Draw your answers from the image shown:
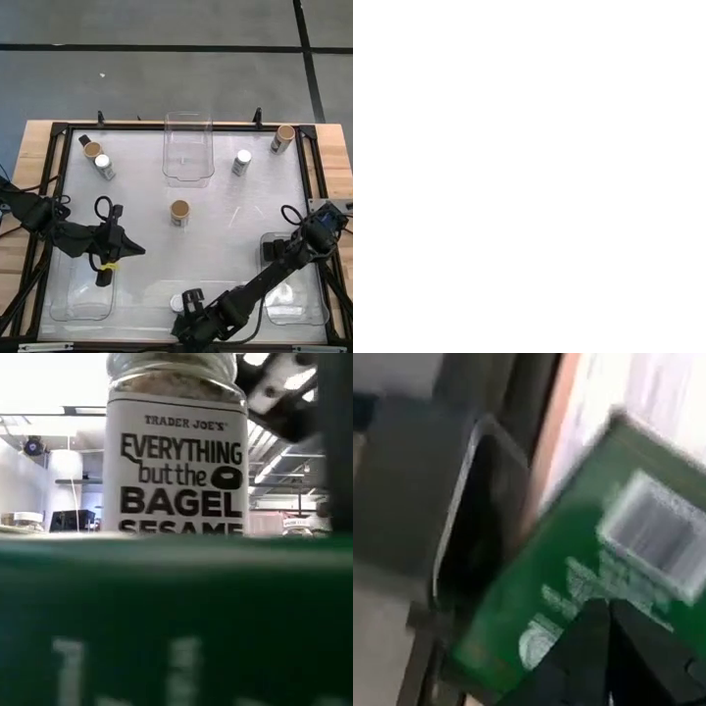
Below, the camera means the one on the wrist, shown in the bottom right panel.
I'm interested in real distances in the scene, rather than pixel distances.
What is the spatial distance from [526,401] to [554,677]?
0.312 ft

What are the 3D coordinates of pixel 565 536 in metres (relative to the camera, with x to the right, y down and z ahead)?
(0.009, 0.002, 0.105)

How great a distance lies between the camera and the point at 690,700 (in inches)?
2.28

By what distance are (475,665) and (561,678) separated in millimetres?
44

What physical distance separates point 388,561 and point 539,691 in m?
0.043

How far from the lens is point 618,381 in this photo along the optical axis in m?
0.141

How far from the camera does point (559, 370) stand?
14.1cm

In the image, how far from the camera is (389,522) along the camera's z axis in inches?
3.49

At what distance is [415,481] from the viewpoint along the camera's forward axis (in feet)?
0.290

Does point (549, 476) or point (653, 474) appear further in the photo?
point (549, 476)

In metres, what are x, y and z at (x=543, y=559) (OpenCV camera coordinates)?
(0.003, 0.007, 0.105)

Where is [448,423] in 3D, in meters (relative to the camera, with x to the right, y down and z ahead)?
(-0.016, -0.021, 0.089)

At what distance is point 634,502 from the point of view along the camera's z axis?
10.4 centimetres

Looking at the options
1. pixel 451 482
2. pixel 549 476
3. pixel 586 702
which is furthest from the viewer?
pixel 549 476

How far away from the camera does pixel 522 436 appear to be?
0.135 meters

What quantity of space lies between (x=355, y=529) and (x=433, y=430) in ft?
0.081

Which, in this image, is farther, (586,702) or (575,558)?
(575,558)

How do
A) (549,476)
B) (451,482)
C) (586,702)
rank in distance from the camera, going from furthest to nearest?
(549,476)
(451,482)
(586,702)

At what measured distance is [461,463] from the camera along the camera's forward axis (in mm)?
87

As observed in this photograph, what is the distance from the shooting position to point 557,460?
13.4 centimetres

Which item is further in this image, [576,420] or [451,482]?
[576,420]

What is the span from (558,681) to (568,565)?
0.135 ft

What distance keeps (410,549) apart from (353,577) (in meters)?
0.015
